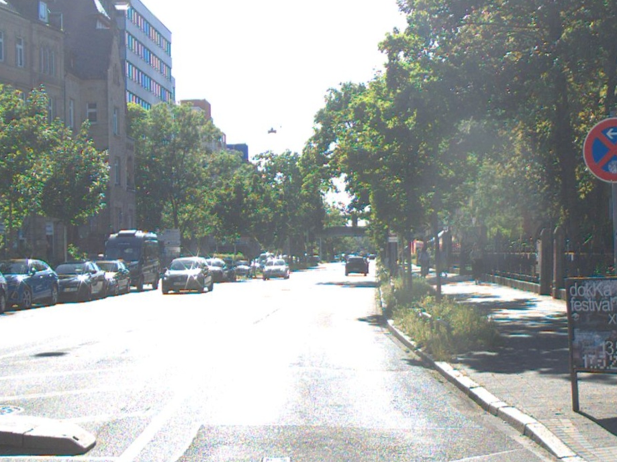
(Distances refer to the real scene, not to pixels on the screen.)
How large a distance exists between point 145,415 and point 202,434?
46.5 inches

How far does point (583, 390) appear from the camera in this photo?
36.1 ft

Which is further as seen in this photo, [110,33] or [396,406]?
[110,33]

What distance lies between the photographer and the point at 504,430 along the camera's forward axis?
10.0 meters

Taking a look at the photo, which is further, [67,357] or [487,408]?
[67,357]

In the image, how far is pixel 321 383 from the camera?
13214 mm

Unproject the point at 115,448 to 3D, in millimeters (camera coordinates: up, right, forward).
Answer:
(-1678, -1557, 8725)

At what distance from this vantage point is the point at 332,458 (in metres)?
8.58

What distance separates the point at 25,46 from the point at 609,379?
61583mm

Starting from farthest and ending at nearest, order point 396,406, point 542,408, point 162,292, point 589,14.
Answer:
point 162,292, point 589,14, point 396,406, point 542,408

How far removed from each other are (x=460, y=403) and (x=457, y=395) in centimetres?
57

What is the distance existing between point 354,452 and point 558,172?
21028 millimetres

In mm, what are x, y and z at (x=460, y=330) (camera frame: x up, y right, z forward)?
(-1554, 2497, 17695)

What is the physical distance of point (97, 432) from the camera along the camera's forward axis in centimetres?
920

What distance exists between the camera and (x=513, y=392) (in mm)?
12075

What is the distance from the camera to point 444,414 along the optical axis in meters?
11.0

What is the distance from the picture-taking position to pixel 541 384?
12.4 meters

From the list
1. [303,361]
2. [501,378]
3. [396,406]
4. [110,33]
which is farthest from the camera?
[110,33]

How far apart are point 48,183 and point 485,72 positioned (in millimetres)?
26342

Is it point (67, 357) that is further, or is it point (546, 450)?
point (67, 357)

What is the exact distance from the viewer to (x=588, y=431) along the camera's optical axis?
30.9 feet

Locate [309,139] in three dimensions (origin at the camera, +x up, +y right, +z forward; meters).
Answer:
(5.80, 0.10, 71.89)

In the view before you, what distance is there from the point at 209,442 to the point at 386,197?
2770 centimetres
